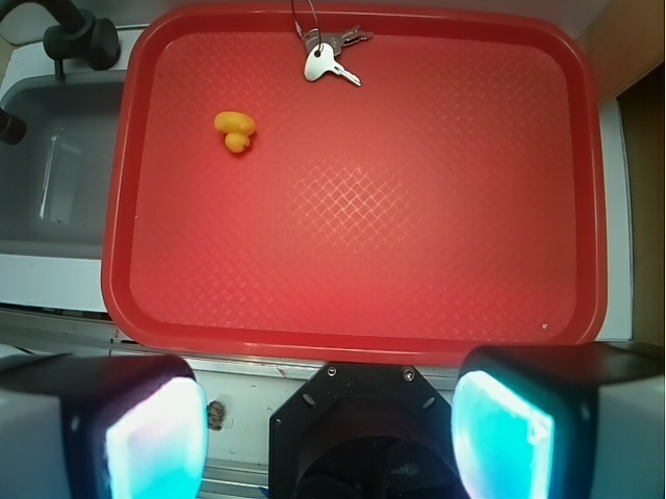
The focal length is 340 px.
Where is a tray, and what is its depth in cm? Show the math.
Location: (410, 217)
Edge pixels: (113, 172), (603, 194)
Size in pixels = sqrt((603 - 113)**2 + (194 - 172)**2) = 490 px
Physical size ~ 42.7 cm
Depth = focal length * physical size / size in pixels = 340 * 42.7 / 490 = 29.6 cm
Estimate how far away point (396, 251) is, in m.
0.292
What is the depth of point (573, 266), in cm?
28.8
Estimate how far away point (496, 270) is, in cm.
28.9
